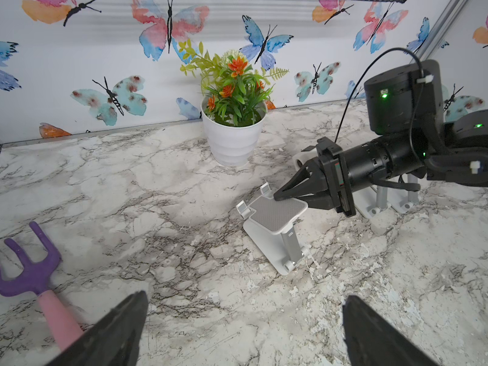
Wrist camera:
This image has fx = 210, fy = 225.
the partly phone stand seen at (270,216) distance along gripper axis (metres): 0.171
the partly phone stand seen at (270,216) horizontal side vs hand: right
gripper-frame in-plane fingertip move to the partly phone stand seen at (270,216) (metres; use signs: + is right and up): 0.040, -0.074
